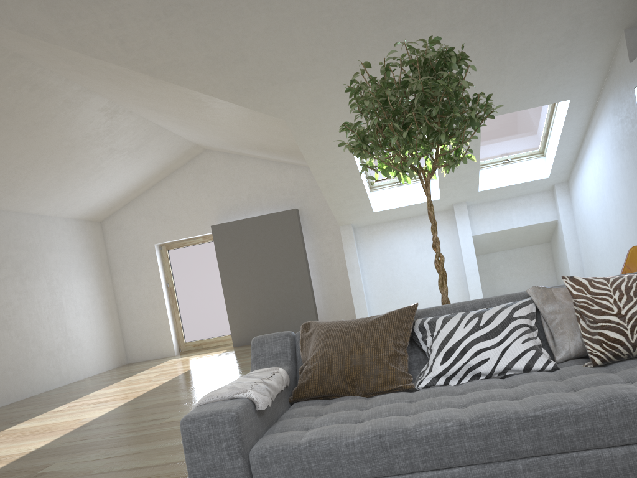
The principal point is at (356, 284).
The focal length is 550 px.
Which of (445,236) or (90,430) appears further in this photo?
(445,236)

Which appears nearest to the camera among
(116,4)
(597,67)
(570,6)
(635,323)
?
(635,323)

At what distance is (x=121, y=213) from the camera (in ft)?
34.5

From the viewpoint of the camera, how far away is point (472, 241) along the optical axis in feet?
28.6

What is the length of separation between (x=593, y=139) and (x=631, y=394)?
6.26 meters

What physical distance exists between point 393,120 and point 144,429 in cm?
309

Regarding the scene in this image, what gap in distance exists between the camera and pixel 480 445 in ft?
5.44

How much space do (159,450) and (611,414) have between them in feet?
9.54

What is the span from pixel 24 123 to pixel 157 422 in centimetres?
439

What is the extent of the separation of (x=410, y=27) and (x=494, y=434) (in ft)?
15.1

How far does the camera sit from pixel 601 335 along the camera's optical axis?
1.99 meters

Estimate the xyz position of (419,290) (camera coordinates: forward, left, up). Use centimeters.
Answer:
(901, -103, -9)

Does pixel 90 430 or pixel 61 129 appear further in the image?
pixel 61 129

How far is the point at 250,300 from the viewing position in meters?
9.95

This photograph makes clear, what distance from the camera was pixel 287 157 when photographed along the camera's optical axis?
367 inches

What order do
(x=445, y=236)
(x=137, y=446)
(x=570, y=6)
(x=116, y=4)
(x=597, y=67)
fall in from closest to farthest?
(x=137, y=446), (x=116, y=4), (x=570, y=6), (x=597, y=67), (x=445, y=236)

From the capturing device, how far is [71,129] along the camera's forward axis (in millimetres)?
7253

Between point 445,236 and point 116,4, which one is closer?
point 116,4

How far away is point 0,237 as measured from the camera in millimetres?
8024

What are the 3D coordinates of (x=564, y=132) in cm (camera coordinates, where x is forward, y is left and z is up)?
(723, -272, 199)

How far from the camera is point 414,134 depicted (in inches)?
104

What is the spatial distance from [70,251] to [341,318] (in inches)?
190

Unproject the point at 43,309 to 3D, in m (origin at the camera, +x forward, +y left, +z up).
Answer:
(8.63, 4.89, -0.38)
